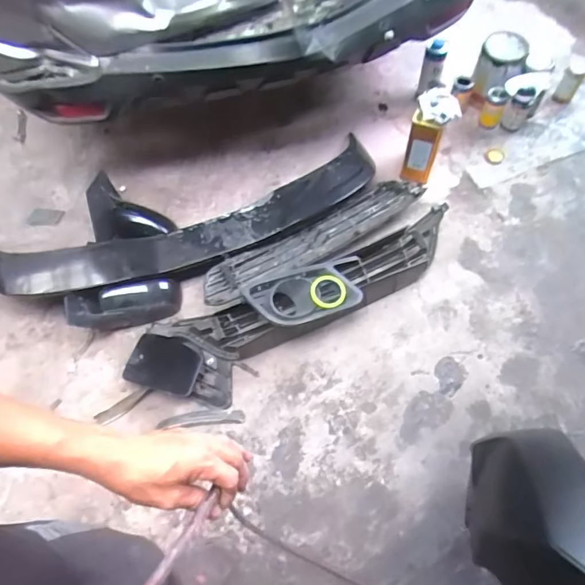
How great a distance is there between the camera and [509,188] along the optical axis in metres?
1.547

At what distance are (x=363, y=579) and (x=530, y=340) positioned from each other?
2.632 feet

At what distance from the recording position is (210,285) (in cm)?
130.0

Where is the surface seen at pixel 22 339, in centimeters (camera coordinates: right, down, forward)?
(-81.5, 14.1, 135.9)

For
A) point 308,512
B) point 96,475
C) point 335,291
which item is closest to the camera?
point 96,475

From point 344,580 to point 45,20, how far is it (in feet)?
5.163

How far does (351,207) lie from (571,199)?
74.9 cm

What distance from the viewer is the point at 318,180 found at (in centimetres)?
145.9

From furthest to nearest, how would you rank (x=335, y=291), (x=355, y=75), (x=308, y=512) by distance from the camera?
(x=355, y=75) → (x=335, y=291) → (x=308, y=512)

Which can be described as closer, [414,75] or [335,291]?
[335,291]

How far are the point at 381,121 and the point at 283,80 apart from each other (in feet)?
1.841

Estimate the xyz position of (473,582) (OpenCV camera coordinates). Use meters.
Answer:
(0.433, 0.694, 1.080)

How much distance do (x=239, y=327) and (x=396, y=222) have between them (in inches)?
24.06

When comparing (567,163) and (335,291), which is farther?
(567,163)

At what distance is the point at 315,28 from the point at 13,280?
1188 mm

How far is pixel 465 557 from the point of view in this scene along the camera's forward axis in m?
1.105

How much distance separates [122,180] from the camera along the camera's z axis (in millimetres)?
1558

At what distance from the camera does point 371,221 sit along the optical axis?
144.5 cm

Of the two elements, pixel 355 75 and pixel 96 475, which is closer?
pixel 96 475

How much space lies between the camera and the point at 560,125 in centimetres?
167.1

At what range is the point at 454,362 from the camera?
4.315ft

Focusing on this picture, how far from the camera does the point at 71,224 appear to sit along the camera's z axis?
5.140 ft

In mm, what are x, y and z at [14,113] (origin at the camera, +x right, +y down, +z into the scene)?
(-1072, -691, 1740)
